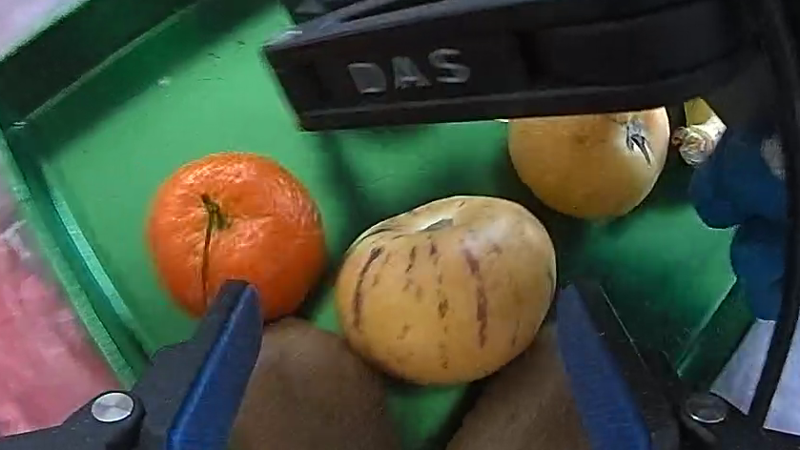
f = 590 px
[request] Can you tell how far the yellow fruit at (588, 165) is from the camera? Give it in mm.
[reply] about 152 mm
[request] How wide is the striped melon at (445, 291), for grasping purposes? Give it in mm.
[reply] about 53 mm
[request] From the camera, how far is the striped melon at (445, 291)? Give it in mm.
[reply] about 123 mm
